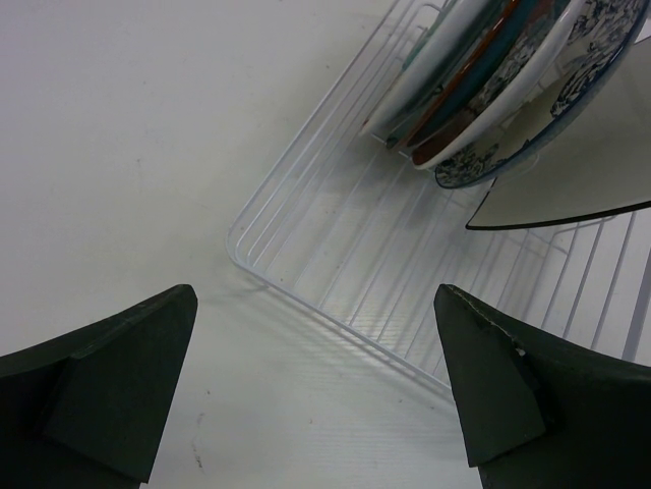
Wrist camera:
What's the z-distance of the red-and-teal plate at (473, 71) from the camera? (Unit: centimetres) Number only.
27.9
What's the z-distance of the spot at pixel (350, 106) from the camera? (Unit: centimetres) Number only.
43.4
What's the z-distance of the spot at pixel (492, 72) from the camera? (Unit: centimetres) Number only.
28.5
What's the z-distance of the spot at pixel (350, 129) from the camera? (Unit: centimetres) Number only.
42.6
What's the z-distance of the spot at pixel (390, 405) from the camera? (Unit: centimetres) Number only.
35.4
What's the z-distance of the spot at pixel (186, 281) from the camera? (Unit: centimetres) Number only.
35.4
